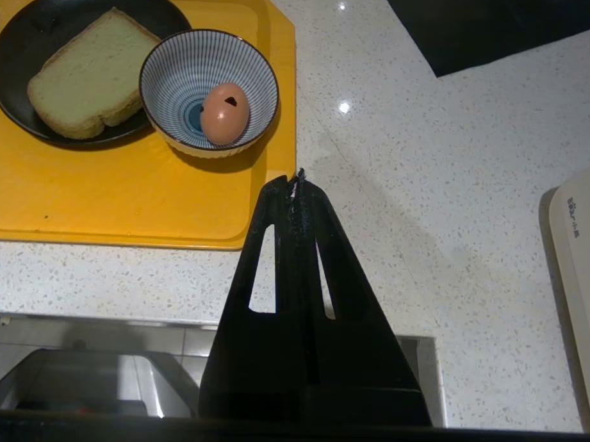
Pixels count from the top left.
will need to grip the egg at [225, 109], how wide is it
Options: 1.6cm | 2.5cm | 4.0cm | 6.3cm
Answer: 4.0cm
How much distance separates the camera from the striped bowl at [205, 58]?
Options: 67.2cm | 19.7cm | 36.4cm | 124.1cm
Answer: 36.4cm
